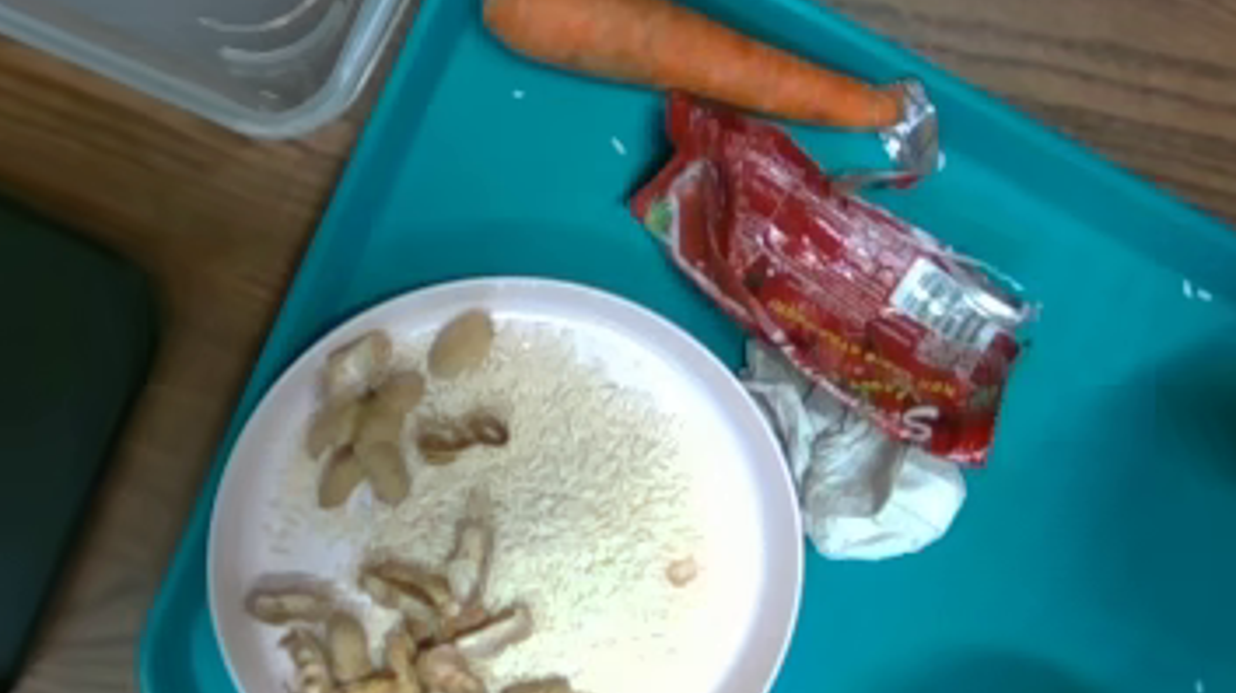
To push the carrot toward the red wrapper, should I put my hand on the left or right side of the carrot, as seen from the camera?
Left.
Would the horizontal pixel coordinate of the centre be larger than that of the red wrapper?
No.
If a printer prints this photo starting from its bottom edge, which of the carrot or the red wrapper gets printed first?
The red wrapper.
